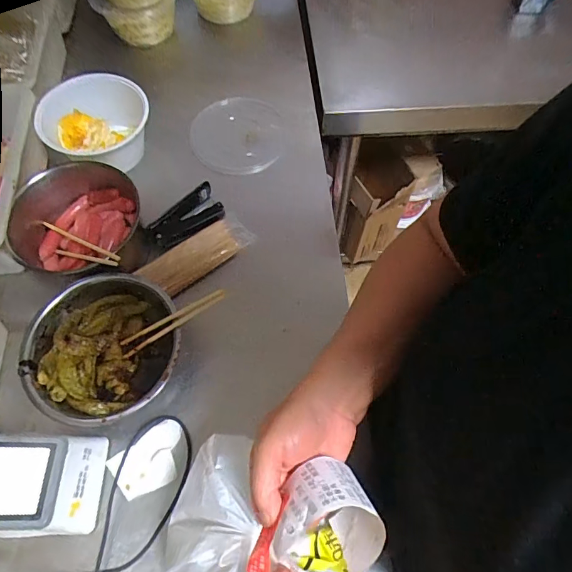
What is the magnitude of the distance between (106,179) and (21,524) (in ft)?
1.389

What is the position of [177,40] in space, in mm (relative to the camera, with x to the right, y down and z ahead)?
(-215, -486, 836)

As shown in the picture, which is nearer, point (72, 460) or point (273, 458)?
point (273, 458)

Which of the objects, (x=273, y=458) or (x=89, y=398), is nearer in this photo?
(x=273, y=458)

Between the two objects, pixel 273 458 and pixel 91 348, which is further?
pixel 91 348

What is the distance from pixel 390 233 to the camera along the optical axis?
125.7 centimetres

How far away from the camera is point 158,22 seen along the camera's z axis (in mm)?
783

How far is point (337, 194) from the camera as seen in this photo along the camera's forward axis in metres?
1.074

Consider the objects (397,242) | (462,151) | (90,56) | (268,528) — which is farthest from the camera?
(462,151)

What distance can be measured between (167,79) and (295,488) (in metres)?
0.874

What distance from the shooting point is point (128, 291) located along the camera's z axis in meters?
0.550

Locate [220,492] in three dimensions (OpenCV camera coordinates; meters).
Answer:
(-0.057, 0.179, 0.365)

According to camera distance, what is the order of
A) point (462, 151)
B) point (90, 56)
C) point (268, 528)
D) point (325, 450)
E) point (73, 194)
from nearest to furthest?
point (268, 528)
point (325, 450)
point (73, 194)
point (90, 56)
point (462, 151)

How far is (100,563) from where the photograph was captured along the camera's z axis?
18.07 inches

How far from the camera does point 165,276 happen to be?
1.963 feet

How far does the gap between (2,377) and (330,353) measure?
439mm

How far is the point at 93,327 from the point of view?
55.1 centimetres

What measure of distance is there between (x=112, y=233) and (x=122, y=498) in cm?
35.3

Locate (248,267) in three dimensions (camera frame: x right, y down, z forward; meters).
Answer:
(-0.056, -0.028, 0.638)

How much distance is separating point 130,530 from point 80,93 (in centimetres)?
62.9

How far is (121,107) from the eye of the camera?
0.677 m

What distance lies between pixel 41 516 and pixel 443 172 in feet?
3.610

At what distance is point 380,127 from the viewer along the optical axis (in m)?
0.823
